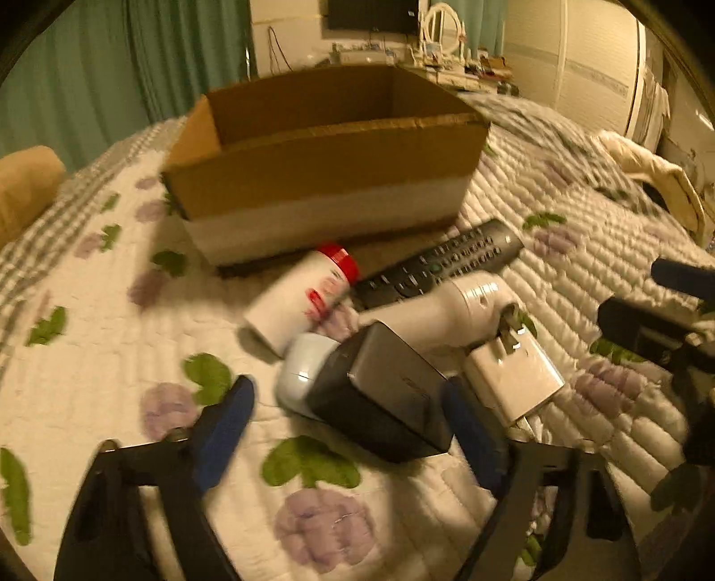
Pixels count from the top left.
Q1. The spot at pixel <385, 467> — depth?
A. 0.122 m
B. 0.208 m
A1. A

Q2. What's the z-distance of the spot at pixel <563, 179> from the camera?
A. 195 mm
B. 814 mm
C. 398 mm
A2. A

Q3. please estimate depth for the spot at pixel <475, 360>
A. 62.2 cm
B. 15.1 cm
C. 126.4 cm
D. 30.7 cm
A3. B

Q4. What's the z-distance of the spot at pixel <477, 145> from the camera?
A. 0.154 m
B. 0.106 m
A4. A

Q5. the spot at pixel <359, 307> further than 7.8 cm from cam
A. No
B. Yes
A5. B

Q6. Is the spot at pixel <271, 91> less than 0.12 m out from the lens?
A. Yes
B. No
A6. B

